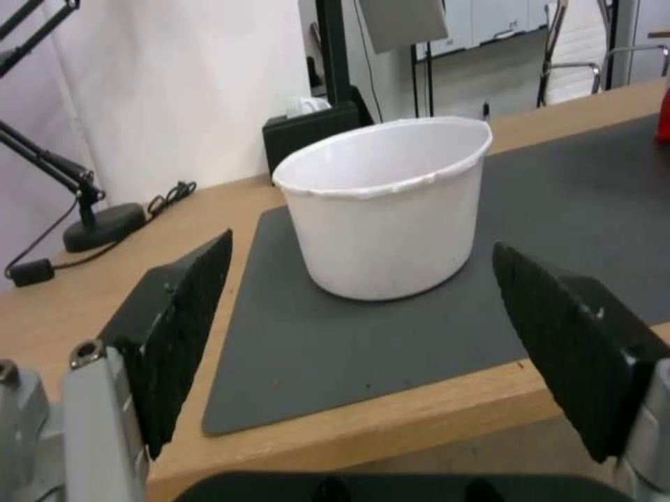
the spot at pixel (569, 292) depth value ... 8.5 centimetres
distance camera to the spot at pixel (133, 312) ... 8.4 centimetres
z offset the spot at pixel (135, 248) from the spot at pixel (294, 360) ... 29.5 centimetres
line length the spot at pixel (294, 360) to the spot at pixel (655, 415) ... 24.0 centimetres
depth to the spot at pixel (282, 300) ... 35.6 centimetres
Distance (the spot at pixel (569, 292), the spot at pixel (282, 300)) ... 29.6 centimetres
depth reading for the spot at pixel (72, 168) ... 63.9 centimetres
the spot at pixel (655, 415) z-depth ... 6.7 centimetres
